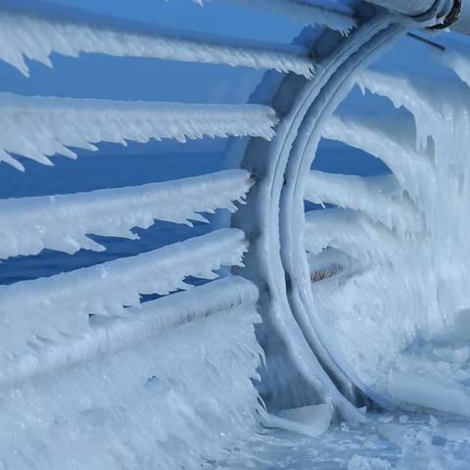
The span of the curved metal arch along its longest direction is 1.02 m.
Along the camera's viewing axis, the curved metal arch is 3.43 m out.
